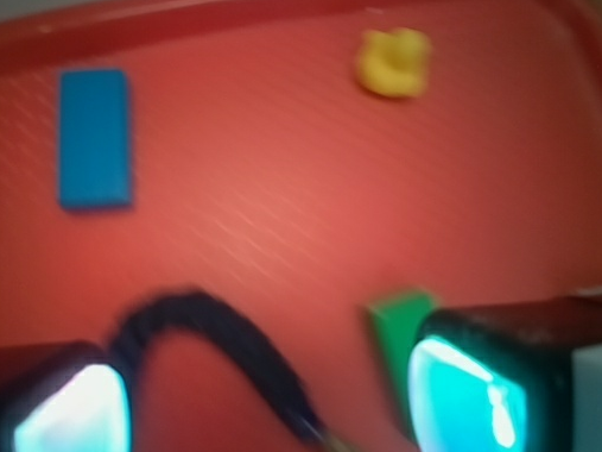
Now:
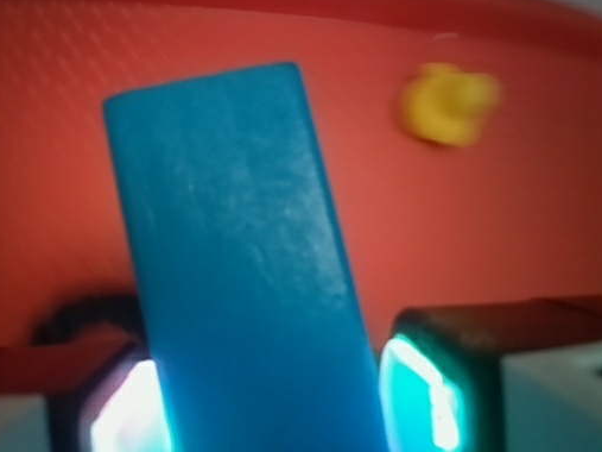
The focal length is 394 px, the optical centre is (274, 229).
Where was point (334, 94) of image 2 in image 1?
[301, 78]
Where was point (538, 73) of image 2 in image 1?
[466, 25]
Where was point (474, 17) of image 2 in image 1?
out of view
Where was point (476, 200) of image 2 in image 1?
[440, 138]
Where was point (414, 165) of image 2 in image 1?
[381, 120]
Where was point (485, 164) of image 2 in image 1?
[439, 108]
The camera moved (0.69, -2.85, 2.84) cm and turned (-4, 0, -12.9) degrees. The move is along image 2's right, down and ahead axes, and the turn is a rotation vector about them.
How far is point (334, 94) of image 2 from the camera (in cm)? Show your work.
In image 1: (301, 78)
Lens distortion: small
Without the rotation = (301, 78) rotated by (4, 0, 12.9) degrees = (339, 56)
Disparity in y = 56 - 94 = -38 px
Pixels from centre = 56 - 229 = -173 px
Depth = (focal length * move down - pixels from centre * move ahead) / disparity = (394 * (-2.85) - (-173) * 2.84) / (-38) = (-1122.9 - (-491.32)) / (-38) = -631.58 / (-38) = 16.6 cm
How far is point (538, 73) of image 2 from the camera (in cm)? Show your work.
In image 1: (466, 25)
Lens distortion: too large to triangulate
Depth by eye: about 18.2 cm
